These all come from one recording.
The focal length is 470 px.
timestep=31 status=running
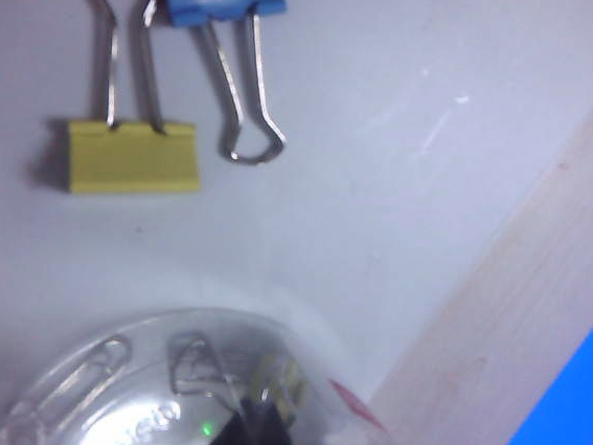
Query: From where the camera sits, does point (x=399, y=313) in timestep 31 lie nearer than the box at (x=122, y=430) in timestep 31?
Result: No.
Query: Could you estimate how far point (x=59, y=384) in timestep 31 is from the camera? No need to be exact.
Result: Approximately 12 centimeters.
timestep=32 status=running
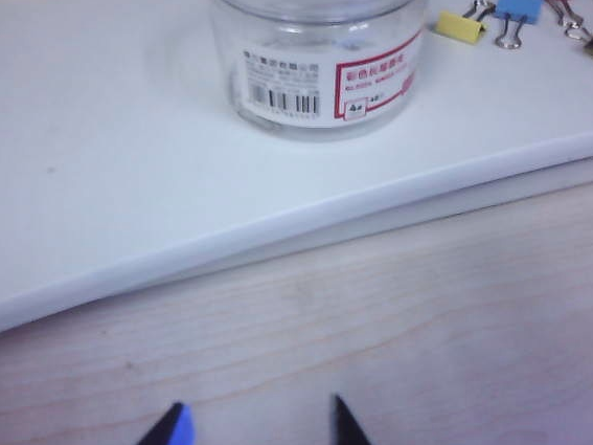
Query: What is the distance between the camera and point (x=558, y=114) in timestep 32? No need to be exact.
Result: Approximately 23 centimeters.
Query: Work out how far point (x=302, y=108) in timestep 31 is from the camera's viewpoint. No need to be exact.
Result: Approximately 12 centimeters.
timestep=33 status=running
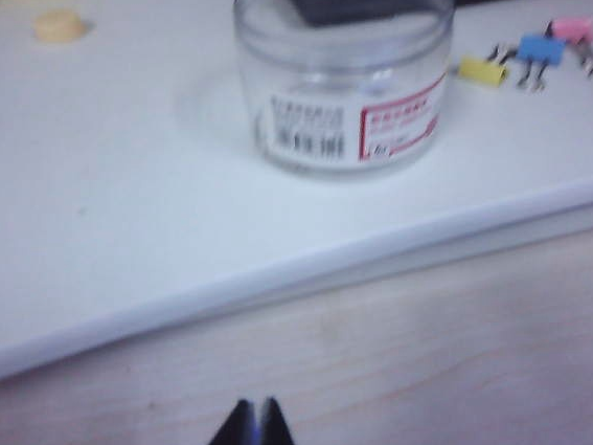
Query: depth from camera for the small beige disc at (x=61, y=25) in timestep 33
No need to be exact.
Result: Approximately 34 centimeters.
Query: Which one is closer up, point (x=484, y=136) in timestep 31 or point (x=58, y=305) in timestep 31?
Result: Point (x=58, y=305) in timestep 31.
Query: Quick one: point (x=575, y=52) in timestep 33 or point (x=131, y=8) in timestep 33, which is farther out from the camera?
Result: Point (x=131, y=8) in timestep 33.
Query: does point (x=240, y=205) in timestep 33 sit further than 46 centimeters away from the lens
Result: No.
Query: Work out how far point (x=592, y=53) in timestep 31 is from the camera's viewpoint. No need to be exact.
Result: Approximately 15 centimeters.
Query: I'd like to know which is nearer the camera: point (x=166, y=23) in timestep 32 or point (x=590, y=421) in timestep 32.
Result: Point (x=590, y=421) in timestep 32.
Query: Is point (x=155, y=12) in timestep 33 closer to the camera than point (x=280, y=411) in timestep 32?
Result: No.
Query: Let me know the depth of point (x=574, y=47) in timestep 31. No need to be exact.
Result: Approximately 14 centimeters.
